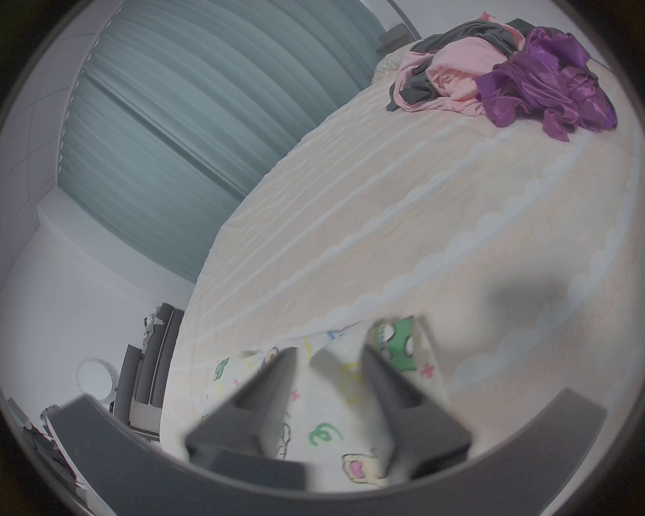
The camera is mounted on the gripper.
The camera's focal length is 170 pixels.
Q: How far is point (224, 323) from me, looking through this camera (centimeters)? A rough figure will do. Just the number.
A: 32
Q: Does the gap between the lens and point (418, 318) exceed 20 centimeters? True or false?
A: false
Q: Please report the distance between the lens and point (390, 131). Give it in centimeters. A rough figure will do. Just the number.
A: 27
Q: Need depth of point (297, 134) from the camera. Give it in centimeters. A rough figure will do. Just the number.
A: 111
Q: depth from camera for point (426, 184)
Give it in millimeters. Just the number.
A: 158
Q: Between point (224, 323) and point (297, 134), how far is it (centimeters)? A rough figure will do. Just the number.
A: 132
